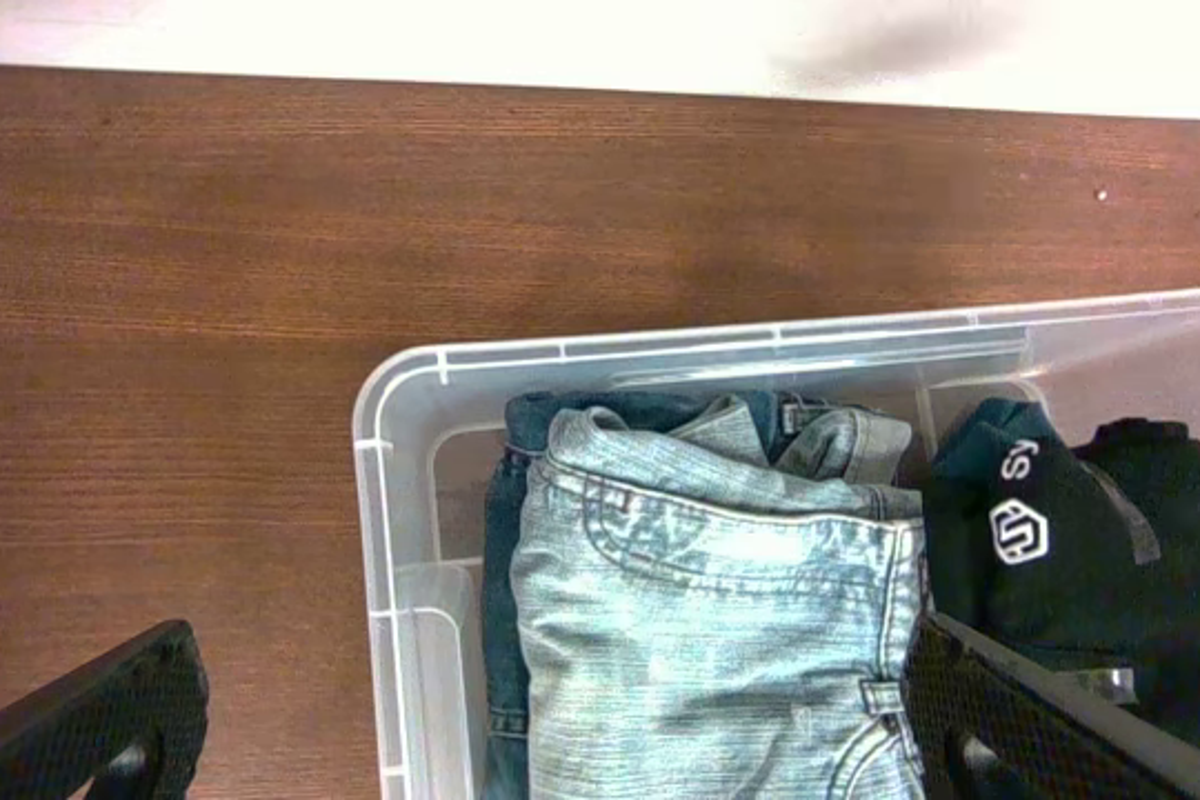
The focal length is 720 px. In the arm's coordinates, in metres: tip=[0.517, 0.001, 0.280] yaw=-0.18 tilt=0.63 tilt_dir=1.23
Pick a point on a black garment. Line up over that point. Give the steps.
Black garment: pixel (1123, 590)
Where the gripper would land: (498, 563)
Error right in the image ~ 0.233 m
Error up in the image ~ -0.006 m
Image right, in the arm's axes = (cos(yaw), sin(yaw)) = (cos(-0.18), sin(-0.18)) = (0.984, -0.179)
Image up, in the arm's axes = (-sin(yaw), cos(yaw)) = (0.179, 0.984)
Move = error right * image right + error up * image up = 0.233 * (0.984, -0.179) + (-0.006) * (0.179, 0.984) = (0.228, -0.048) m
Goal = tip + move = (0.517, 0.001) + (0.228, -0.048) = (0.745, -0.047) m
Length of the move = sqrt(0.228**2 + (-0.048)**2) = 0.233 m
Lined up already (within 0.02 m)? 0.233 >= 0.02, so no
